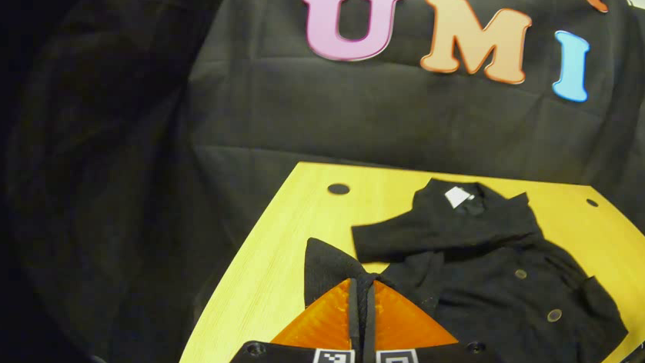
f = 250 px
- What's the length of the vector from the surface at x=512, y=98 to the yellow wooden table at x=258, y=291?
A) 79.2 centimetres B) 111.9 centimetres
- A
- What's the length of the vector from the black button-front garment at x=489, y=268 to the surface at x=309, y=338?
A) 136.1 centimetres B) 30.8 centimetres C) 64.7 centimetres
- B
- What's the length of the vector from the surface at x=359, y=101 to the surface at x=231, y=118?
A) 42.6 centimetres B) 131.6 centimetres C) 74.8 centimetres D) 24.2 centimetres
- A
